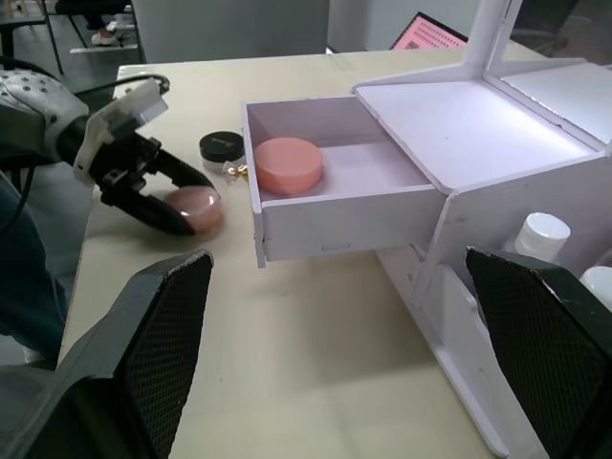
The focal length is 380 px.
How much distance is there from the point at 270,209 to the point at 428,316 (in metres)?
0.140

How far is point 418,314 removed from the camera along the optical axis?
27.5 centimetres

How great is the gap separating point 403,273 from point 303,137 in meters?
0.146

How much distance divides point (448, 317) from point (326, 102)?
0.199 meters

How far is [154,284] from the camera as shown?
0.226 feet

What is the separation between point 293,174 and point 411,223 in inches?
3.57

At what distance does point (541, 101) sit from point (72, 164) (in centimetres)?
40.1

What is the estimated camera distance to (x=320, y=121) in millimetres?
331

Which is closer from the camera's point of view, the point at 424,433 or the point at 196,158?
the point at 424,433

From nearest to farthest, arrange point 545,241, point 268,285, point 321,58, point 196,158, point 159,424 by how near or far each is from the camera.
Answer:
point 159,424 < point 545,241 < point 268,285 < point 196,158 < point 321,58

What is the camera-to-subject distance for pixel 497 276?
89 millimetres

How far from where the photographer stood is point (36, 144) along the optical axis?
0.317 meters

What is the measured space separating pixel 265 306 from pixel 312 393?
77 mm

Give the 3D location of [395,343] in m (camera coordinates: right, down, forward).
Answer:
(0.063, 0.086, 0.272)

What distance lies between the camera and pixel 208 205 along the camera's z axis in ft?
1.164

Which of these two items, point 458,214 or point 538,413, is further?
point 458,214

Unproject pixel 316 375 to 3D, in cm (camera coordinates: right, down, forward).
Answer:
(0.5, 10.1, 25.3)

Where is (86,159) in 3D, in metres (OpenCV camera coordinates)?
(-0.186, -0.056, 0.311)

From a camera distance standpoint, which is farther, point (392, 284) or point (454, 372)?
point (392, 284)

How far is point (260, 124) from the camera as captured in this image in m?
0.319

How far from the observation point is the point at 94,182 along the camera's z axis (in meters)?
0.326

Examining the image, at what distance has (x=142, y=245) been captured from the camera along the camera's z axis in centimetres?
33.9

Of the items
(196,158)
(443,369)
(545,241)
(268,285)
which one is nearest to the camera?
(545,241)
